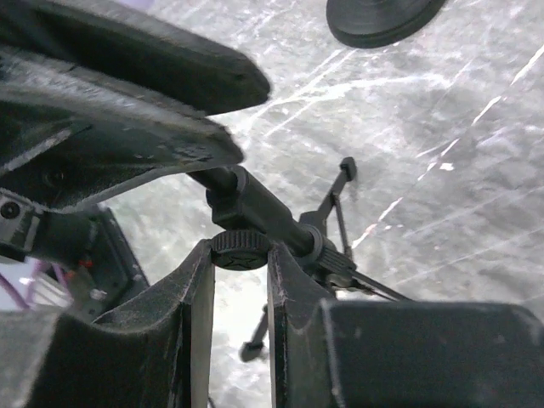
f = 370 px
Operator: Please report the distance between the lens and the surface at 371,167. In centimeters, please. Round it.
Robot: Maybe 30 centimeters.
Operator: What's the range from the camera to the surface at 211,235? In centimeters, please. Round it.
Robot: It's about 35 centimeters away.
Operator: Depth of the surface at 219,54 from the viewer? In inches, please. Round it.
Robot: It's 3 inches away.
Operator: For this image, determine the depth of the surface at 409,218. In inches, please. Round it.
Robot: About 11 inches.
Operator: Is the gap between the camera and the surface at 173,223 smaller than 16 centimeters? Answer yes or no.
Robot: No.
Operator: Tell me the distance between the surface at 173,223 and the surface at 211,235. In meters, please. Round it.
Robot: I'd say 0.05 meters.
